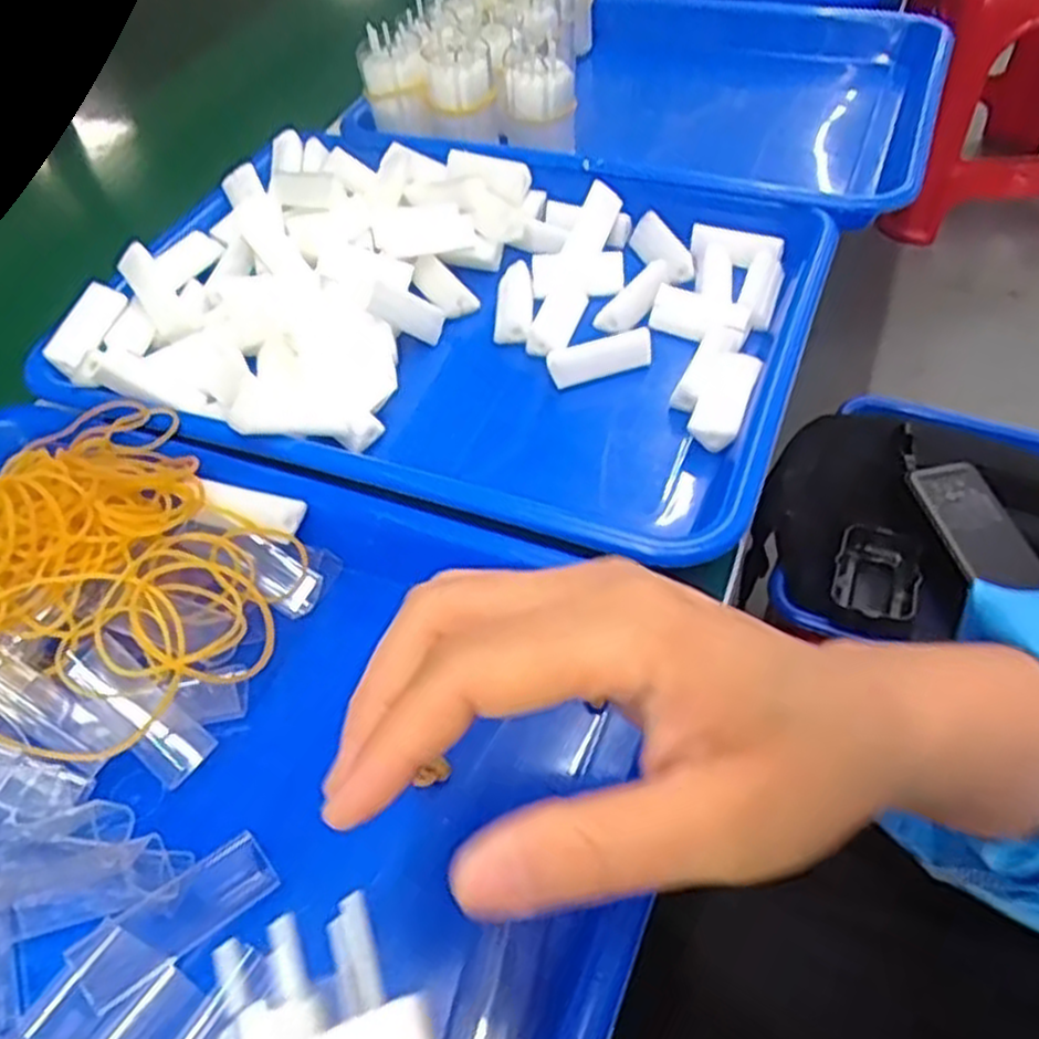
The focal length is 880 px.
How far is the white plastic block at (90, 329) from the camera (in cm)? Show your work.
Edges: (112, 288), (55, 368)
Actual size ≈ 4.5 cm
Size in the image = √((112 − 55)² + (368 − 288)²) = 98 px
Depth = focal length × actual size / size in the image = 880 × 4.5 / 98 = 40.4 cm
